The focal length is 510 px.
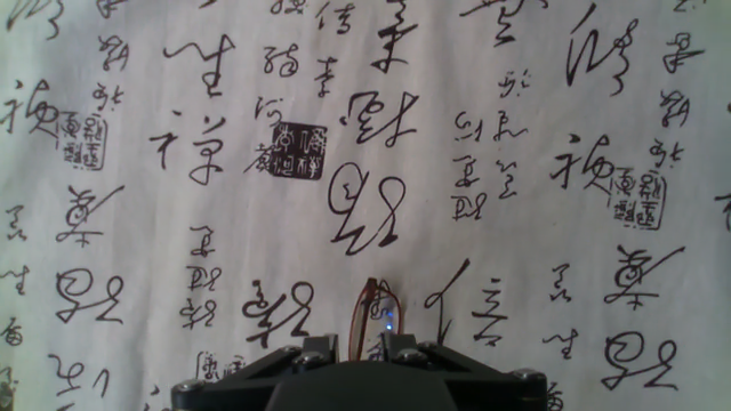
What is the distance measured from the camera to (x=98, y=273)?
0.948ft

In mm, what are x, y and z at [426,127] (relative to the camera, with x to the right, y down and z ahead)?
(31, -39, 278)

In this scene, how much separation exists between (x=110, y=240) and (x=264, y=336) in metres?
0.10

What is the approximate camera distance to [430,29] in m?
0.28

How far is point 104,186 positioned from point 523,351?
24.6cm

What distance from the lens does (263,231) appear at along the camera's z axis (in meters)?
0.28

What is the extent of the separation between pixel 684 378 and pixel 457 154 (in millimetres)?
169

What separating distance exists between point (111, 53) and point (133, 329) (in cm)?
15.3

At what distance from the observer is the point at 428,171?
0.28 metres

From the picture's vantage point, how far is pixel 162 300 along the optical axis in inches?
11.32

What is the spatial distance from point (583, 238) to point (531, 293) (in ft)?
0.13

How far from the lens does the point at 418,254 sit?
0.917ft

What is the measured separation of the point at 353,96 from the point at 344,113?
1.0 cm

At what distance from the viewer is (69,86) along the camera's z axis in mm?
285

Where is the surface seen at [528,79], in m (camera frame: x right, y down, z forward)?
(0.085, -0.064, 0.275)

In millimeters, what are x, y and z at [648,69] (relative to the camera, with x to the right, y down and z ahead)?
(146, -69, 272)

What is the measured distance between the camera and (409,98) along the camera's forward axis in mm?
278

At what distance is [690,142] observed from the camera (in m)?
0.27
